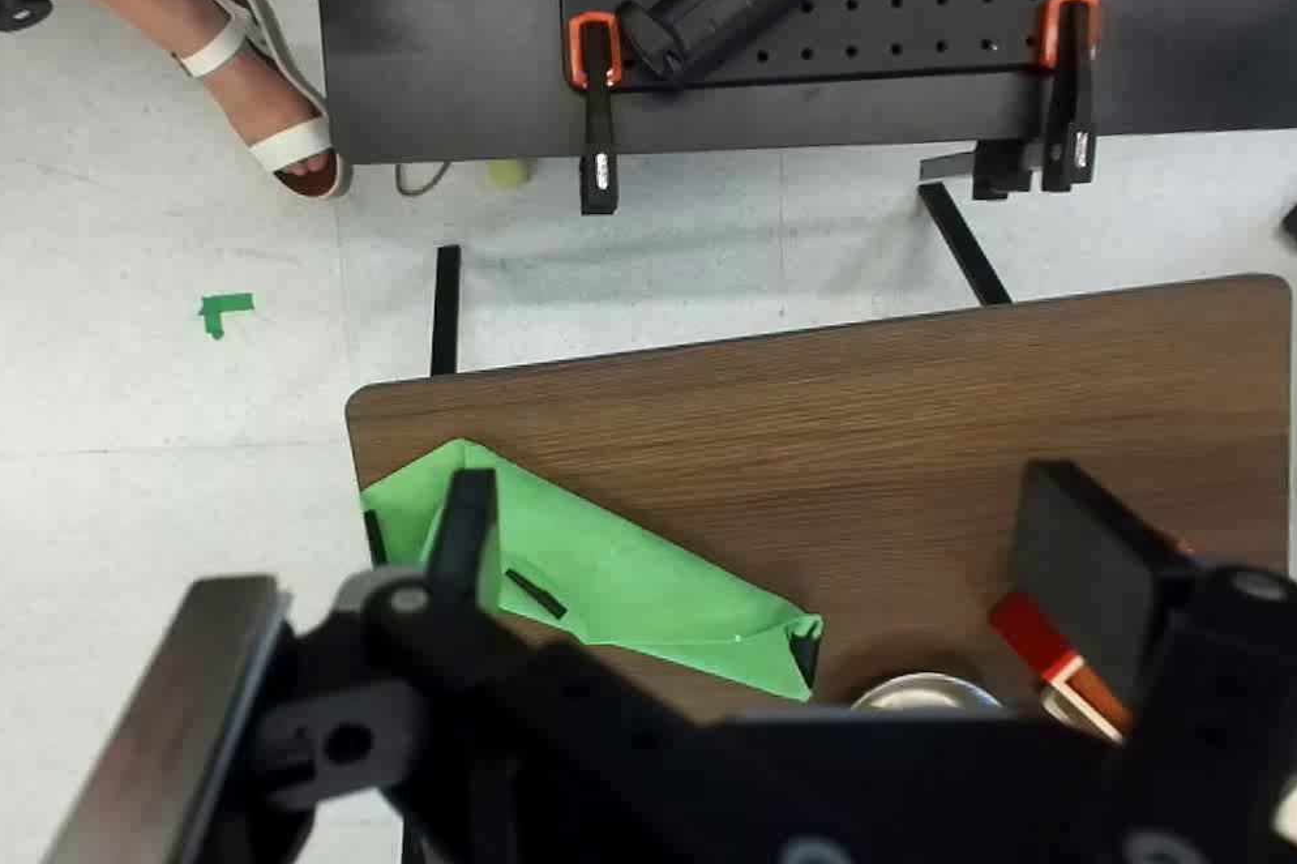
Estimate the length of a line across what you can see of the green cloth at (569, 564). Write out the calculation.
True span ≈ 32.3 cm
Edge pixels: (383, 480), (798, 668)
Span in pixels = √((798 − 383)² + (668 − 480)²) = 456 px
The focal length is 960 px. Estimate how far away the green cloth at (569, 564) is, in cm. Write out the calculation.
Depth = focal length × true span / span in pixels = 960 × 32.3 / 456 = 68.0 cm
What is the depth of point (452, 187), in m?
1.415
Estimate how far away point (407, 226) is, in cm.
142.9
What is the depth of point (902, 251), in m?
1.412
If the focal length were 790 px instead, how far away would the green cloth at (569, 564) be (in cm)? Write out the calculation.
Depth = focal length × true span / span in pixels = 790 × 32.3 / 456 = 56.0 cm
